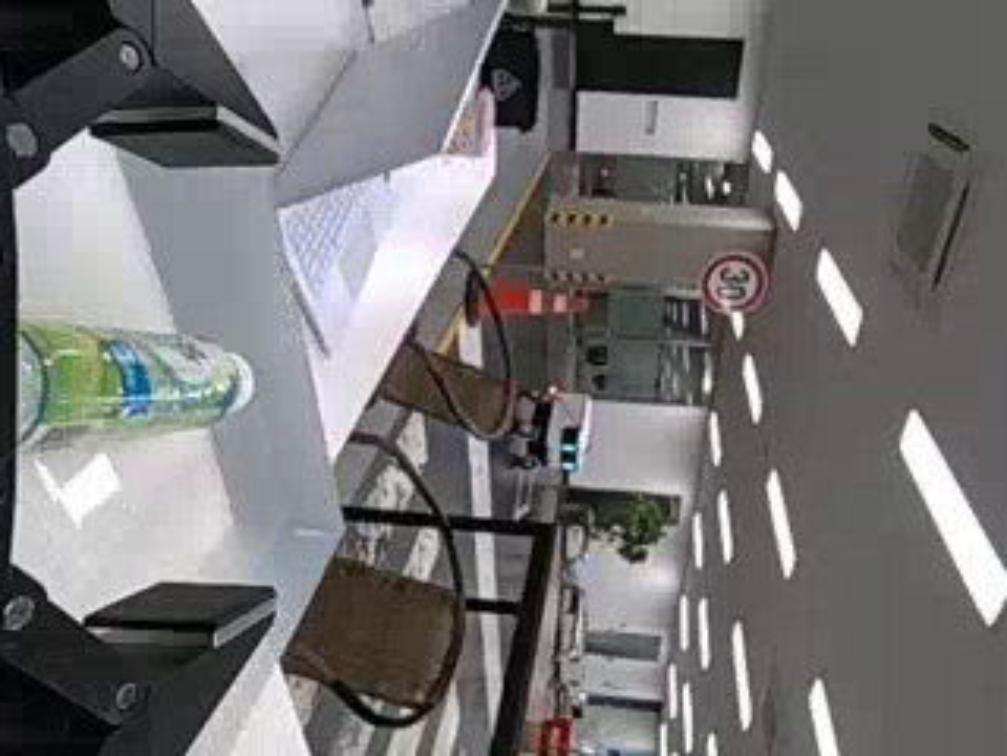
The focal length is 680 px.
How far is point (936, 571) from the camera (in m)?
3.510
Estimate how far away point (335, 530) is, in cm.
51.1
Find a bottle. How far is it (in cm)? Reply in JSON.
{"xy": [114, 385], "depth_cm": 30.3}
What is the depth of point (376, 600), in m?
1.598
